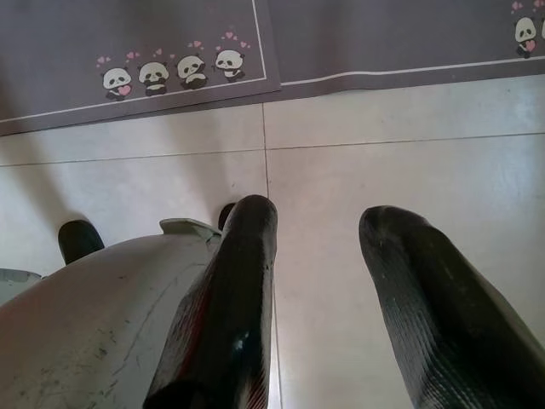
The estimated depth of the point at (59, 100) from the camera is 24.0 inches.
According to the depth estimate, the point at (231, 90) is 23.8 inches from the camera.
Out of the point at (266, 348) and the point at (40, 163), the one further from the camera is the point at (40, 163).
